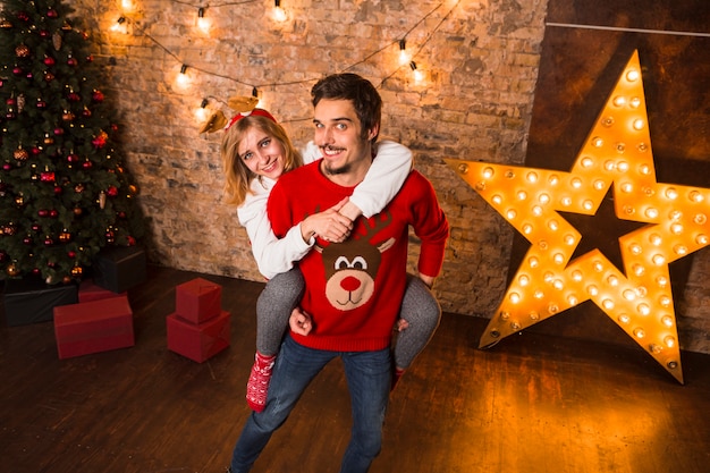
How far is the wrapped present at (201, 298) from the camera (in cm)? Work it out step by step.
Edges: (175, 300), (221, 300)
True size ~ 28.1 cm
Size in pixels = 221 - 175 = 46 px
Focal length ~ 570 px
Distance = focal length * true size / size in pixels = 570 * 28.1 / 46 = 348.2 cm
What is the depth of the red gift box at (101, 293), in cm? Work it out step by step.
Edges: (78, 299), (126, 293)
True size ~ 35.1 cm
Size in pixels = sqrt((126 - 78)**2 + (299 - 293)**2) = 48 px
Distance = focal length * true size / size in pixels = 570 * 35.1 / 48 = 416.8 cm
